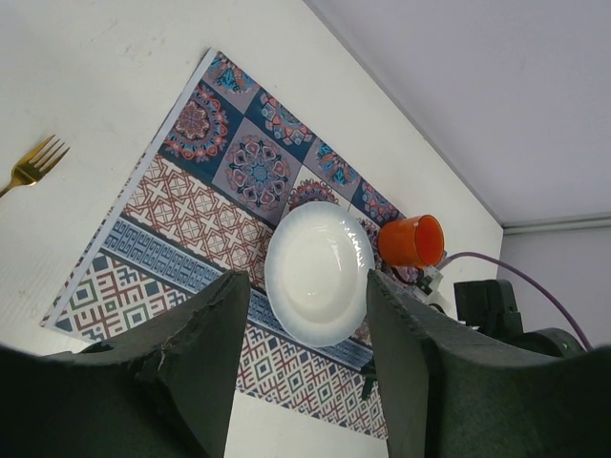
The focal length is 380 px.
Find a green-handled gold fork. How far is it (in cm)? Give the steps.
Location: (43, 157)
Opposite edges: (10, 189), (59, 140)
Apparent size = √((59 - 10)² + (189 - 140)²) = 69 px
Actual size ≈ 6.8 cm
Distance = focal length × actual size / apparent size = 380 × 6.8 / 69 = 37.4 cm
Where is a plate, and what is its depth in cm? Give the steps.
Location: (319, 261)
Opposite edges: (305, 344), (330, 203)
Apparent size = √((330 - 305)² + (344 - 203)²) = 143 px
Actual size ≈ 20.6 cm
Distance = focal length × actual size / apparent size = 380 × 20.6 / 143 = 54.7 cm
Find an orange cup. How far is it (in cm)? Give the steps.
Location: (412, 240)
Opposite edges: (379, 250), (443, 237)
Apparent size = √((443 - 379)² + (250 - 237)²) = 65 px
Actual size ≈ 11.6 cm
Distance = focal length × actual size / apparent size = 380 × 11.6 / 65 = 67.8 cm
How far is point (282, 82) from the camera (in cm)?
57.6
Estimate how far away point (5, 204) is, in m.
0.354
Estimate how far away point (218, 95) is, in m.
0.505
